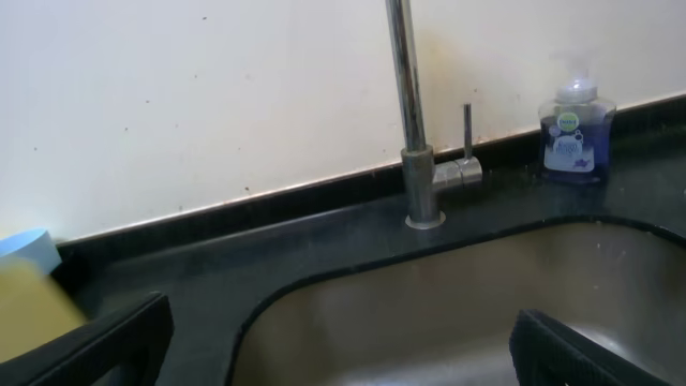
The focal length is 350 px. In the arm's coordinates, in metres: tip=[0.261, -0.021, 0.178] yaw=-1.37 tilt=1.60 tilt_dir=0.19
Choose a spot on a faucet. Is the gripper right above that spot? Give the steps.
Faucet: at (413, 107)
Going straight down, the gripper lands: below the image
Gap right in the image ≈ 0.064 m
Gap up in the image ≈ 0.282 m
Image right, in the arm's axes = (cos(yaw), sin(yaw)) = (cos(-1.37), sin(-1.37)) = (0.199, -0.980)
Image up, in the arm's axes = (-sin(yaw), cos(yaw)) = (0.980, 0.199)
Move = gap right × image right + gap up × image up = 0.064 × (0.199, -0.980) + 0.282 × (0.980, 0.199) = (0.289, -0.007) m
New position = tip + move = (0.261, -0.021) + (0.289, -0.007) = (0.550, -0.028) m
Distance to move = √(0.289² + (-0.007)²) = 0.289 m
Lined up (within 0.02 m)? 0.289 ≥ 0.02, so no
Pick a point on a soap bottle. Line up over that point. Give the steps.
Soap bottle: at (576, 133)
Going straight down, the gripper lands: below the image
Gap right in the image ≈ 0.241 m
Gap up in the image ≈ 0.312 m
Image right, in the arm's axes = (cos(yaw), sin(yaw)) = (cos(-1.37), sin(-1.37)) = (0.199, -0.980)
Image up, in the arm's axes = (-sin(yaw), cos(yaw)) = (0.980, 0.199)
Move = gap right × image right + gap up × image up = 0.241 × (0.199, -0.980) + 0.312 × (0.980, 0.199) = (0.354, -0.174) m
New position = tip + move = (0.261, -0.021) + (0.354, -0.174) = (0.615, -0.195) m
Distance to move = √(0.354² + (-0.174)²) = 0.394 m
Lined up to begin with (within 0.02 m)? 0.394 ≥ 0.02, so no
